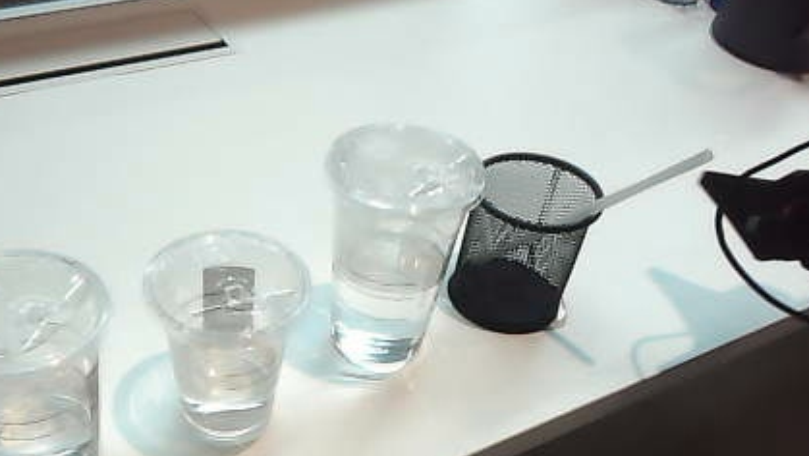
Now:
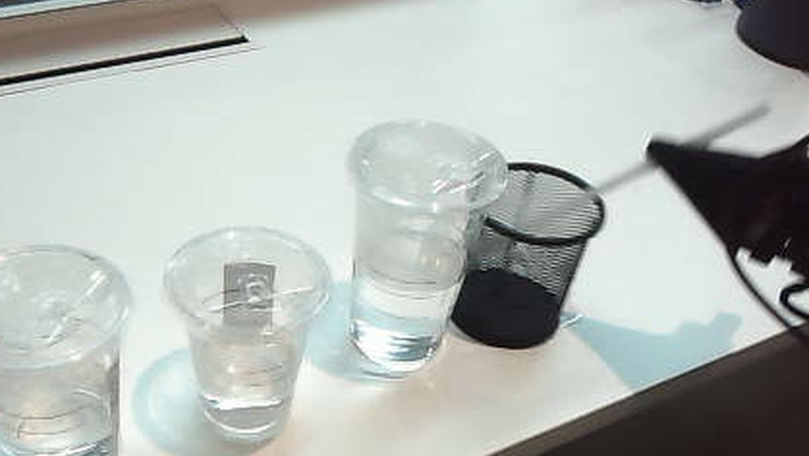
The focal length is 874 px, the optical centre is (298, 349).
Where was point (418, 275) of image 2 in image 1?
[397, 277]
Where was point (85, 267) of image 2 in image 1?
[64, 272]
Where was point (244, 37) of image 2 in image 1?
[223, 41]
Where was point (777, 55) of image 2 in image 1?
[751, 56]
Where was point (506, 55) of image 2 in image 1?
[485, 57]
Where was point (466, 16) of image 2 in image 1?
[444, 19]
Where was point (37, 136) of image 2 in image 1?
[16, 140]
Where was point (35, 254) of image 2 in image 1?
[13, 258]
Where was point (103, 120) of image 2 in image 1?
[82, 125]
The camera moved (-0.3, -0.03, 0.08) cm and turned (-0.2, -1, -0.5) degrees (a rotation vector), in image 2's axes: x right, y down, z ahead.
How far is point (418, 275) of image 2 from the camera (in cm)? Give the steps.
In image 1: (397, 277)
Lens distortion: small
With the camera's turn undone = (397, 277) rotated by (0.2, 1, 0.5) degrees = (413, 275)
Disparity in x = 413 − 418 = -5 px, too small to triangulate
Estimated depth ≈ 53.6 cm
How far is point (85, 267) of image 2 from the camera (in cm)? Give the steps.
In image 1: (64, 272)
Lens distortion: small
With the camera's turn undone = (64, 272) rotated by (0.2, 1, 0.5) degrees = (81, 267)
Disparity in x = 81 − 85 = -4 px, too small to triangulate
Estimated depth ≈ 47.0 cm
